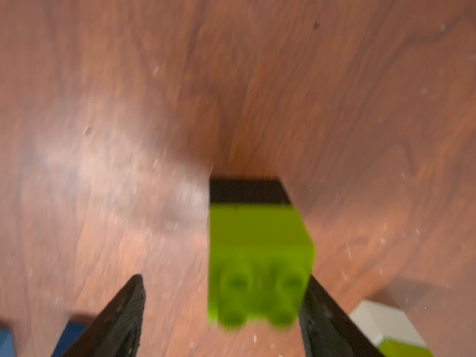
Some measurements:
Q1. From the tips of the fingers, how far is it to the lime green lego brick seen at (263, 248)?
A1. Around 4.0 cm

